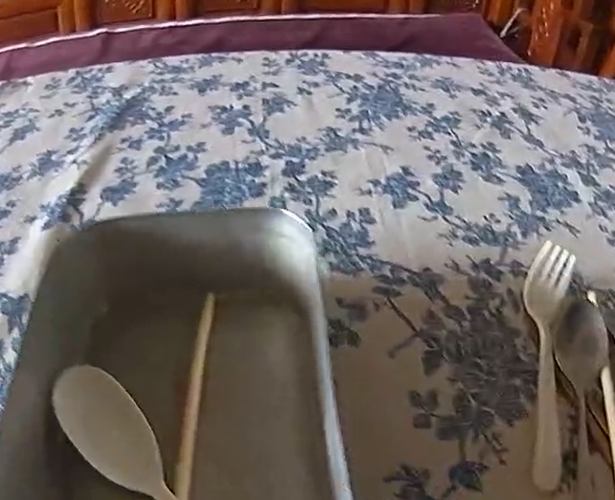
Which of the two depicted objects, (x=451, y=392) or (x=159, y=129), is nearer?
(x=451, y=392)

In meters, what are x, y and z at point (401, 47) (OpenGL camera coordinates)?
(0.151, 0.360, -0.983)

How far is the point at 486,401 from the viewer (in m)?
0.258

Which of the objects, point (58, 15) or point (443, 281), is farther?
point (58, 15)

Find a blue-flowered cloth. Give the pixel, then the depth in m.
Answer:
(398, 163), 0.433 m

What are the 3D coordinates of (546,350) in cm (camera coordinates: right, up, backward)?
(11.9, -4.7, -27.4)

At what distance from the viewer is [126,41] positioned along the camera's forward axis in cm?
103.7

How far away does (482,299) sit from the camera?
31.5 cm

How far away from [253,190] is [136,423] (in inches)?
7.99

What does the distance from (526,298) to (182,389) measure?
0.186 metres

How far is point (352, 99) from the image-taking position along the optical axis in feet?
1.730

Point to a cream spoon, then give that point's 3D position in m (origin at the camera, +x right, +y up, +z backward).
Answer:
[129, 441], at (-0.074, -0.073, -0.222)

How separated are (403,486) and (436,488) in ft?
0.045

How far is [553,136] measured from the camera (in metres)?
0.498

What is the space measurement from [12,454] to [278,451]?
109mm

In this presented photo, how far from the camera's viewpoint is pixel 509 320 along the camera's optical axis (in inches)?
11.92

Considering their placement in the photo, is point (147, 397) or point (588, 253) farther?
point (588, 253)

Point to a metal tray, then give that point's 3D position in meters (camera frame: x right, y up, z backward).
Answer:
(261, 411), at (-0.021, -0.070, -0.251)

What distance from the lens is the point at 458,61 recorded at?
2.097ft

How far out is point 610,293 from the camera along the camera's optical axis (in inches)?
12.78
